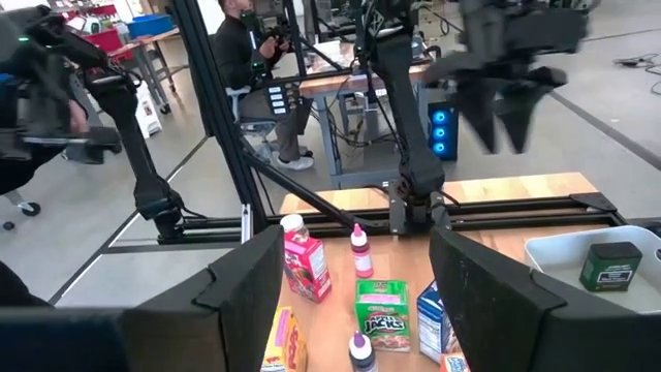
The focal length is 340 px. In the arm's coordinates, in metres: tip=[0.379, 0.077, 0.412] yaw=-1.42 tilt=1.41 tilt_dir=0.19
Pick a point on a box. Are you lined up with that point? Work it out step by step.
Box: at (382, 295)
Where the gripper would land if it went straight down: below the picture
Gap right in the picture ≈ 0.006 m
Gap up in the picture ≈ 0.236 m
Picture right, in the arm's axes = (cos(yaw), sin(yaw)) = (cos(-1.42), sin(-1.42)) = (0.150, -0.989)
Picture up, in the arm's axes = (-sin(yaw), cos(yaw)) = (0.989, 0.150)
Move = gap right × picture right + gap up × picture up = 0.006 × (0.150, -0.989) + 0.236 × (0.989, 0.150) = (0.234, 0.029) m
New position = tip + move = (0.379, 0.077) + (0.234, 0.029) = (0.613, 0.106) m
Distance to move = √(0.234² + 0.029²) = 0.236 m
Lined up (within 0.02 m)? 0.236 ≥ 0.02, so no
